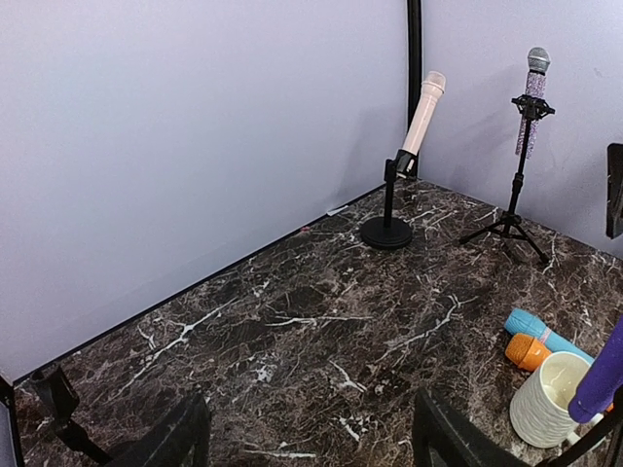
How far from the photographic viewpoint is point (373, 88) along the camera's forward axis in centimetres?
78.1

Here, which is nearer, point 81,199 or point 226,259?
point 81,199

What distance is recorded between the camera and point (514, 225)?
611mm

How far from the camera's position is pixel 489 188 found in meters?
0.844

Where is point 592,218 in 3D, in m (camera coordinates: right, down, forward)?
(0.729, -0.042, 0.624)

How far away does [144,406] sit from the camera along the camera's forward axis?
1.283ft

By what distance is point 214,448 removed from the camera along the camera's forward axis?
0.081m

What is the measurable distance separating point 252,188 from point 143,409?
0.446m

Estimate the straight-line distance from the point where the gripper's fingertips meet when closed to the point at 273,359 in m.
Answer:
0.391

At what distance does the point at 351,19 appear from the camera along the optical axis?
651mm

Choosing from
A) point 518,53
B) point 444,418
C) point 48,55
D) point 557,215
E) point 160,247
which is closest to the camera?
point 444,418

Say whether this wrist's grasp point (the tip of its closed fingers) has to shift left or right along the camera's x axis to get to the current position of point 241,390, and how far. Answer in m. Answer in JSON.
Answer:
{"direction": "left", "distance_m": 0.086}

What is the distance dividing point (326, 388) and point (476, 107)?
0.788 m

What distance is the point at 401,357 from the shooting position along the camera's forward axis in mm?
442

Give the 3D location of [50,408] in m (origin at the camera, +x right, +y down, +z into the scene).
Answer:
(-0.232, 0.158, 0.215)

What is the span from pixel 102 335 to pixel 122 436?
0.767ft

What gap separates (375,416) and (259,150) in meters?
0.503

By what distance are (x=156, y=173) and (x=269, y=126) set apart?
0.237 meters

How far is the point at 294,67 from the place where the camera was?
611 mm

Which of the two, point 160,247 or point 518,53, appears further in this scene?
point 518,53

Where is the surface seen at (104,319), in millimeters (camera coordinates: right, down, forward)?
(-365, 155, 527)

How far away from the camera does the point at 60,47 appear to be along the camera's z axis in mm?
330

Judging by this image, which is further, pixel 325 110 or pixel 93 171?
pixel 325 110

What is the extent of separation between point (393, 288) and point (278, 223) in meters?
0.296

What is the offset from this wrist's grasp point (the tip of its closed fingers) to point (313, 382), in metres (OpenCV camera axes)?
(0.012, 0.145, 0.330)

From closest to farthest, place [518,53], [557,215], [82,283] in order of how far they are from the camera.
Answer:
[82,283] < [518,53] < [557,215]

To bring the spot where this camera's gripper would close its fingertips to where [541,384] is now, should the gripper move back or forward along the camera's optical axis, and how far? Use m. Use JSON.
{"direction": "forward", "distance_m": 0.186}
